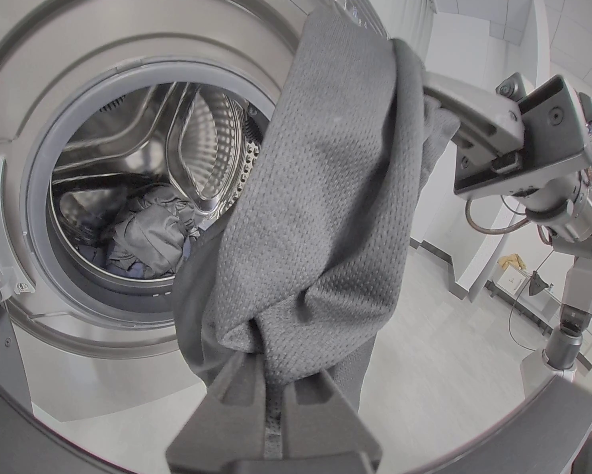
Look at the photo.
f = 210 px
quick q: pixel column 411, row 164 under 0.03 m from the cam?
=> no
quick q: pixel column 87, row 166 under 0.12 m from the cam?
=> no
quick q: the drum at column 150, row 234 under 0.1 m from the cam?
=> no
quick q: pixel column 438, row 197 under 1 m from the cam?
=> no
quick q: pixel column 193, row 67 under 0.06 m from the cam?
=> no
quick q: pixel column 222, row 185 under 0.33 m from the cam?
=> no
